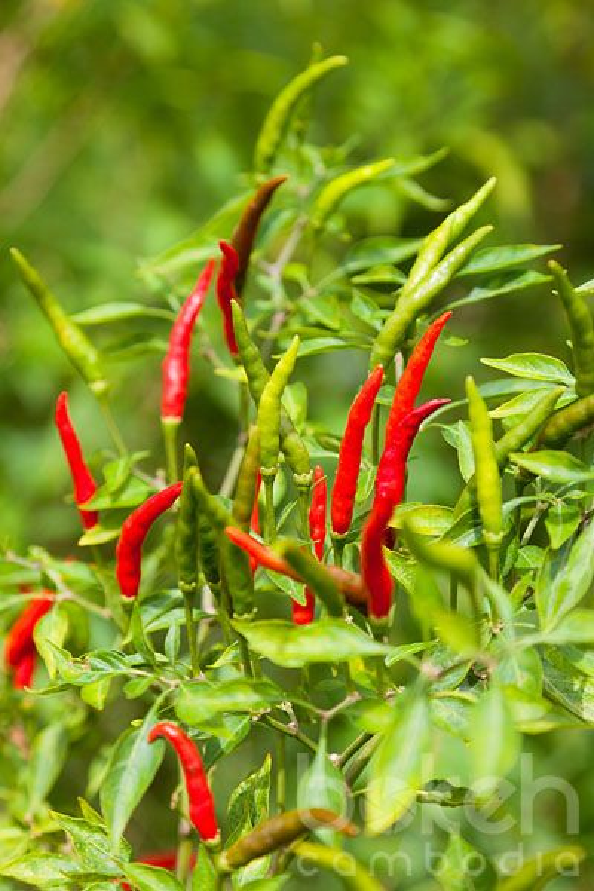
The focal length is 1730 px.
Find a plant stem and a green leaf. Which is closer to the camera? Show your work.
Plant stem: pixel (171, 447), depth ≈ 54.6 cm
Green leaf: pixel (308, 642), depth ≈ 41.6 cm
Compare the depths: 41.6 < 54.6
Answer: green leaf
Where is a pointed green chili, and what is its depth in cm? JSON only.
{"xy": [486, 474], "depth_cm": 43.0}
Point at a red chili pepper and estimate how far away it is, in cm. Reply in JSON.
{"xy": [388, 507], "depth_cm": 44.9}
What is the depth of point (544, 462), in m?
0.433
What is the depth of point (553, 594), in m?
0.423
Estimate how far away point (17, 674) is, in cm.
57.7
